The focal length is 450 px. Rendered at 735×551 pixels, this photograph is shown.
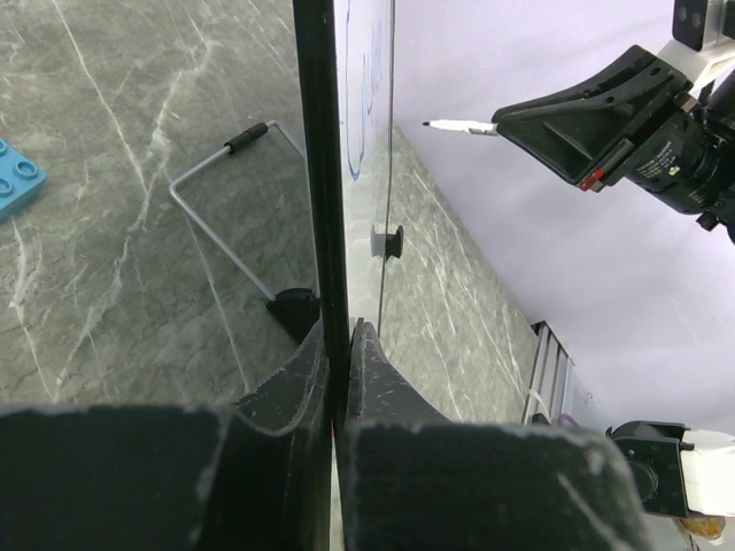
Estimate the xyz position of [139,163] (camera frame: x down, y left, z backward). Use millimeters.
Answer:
(-76, 149, -294)

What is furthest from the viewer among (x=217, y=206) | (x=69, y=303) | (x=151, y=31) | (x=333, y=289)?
(x=151, y=31)

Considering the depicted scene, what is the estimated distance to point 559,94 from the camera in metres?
0.345

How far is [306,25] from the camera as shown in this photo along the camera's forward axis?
69mm

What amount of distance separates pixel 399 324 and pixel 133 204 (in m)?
0.248

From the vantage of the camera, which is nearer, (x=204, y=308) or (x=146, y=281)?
(x=146, y=281)

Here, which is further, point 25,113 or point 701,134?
point 701,134

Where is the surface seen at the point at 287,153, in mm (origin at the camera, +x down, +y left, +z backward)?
(-115, 72, -414)

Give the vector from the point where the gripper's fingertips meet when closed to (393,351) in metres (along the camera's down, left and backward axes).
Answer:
(0.048, -0.030, -0.255)

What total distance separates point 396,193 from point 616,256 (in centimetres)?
32.8

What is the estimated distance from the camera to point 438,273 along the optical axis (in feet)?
1.723

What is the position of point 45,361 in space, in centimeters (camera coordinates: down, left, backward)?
(4.0, 15.3, -21.2)

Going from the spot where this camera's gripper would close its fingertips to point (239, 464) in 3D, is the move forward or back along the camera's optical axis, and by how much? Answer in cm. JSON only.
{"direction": "back", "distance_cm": 11.0}

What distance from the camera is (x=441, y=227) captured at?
0.580 meters

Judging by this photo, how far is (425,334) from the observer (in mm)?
453

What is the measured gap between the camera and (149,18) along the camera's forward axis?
35.5cm

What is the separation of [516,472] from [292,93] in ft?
1.577

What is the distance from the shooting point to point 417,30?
23.09 inches

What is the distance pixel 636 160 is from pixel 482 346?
0.267 metres

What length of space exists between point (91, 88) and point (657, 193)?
438 mm

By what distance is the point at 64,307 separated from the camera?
22.8cm

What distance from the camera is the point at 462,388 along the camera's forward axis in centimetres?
46.2

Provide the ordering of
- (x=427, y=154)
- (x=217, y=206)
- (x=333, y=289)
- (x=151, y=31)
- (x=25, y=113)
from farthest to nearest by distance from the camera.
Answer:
(x=427, y=154), (x=151, y=31), (x=217, y=206), (x=25, y=113), (x=333, y=289)

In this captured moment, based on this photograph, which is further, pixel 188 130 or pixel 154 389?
pixel 188 130

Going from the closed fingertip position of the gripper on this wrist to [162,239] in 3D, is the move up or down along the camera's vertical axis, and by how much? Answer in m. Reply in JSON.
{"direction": "up", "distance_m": 0.042}

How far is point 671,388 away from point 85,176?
0.779 metres

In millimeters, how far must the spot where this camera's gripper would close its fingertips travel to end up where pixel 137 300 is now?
165
